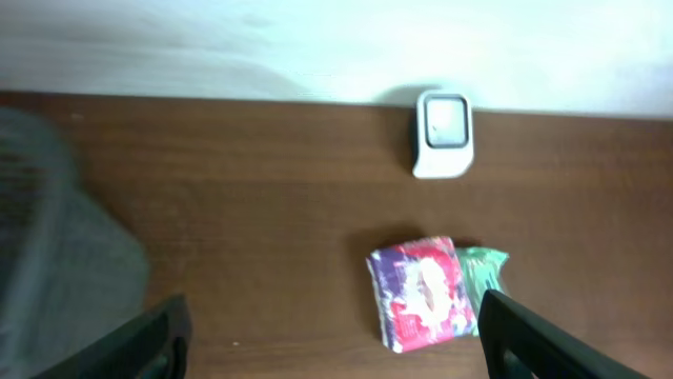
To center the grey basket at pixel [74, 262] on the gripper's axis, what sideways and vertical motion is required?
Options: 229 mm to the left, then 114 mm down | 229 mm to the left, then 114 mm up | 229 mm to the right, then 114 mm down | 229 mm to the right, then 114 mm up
229 mm to the left, then 114 mm down
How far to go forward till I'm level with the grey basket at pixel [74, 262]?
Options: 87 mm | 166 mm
166 mm
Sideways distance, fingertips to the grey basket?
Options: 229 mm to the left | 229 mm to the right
229 mm to the left
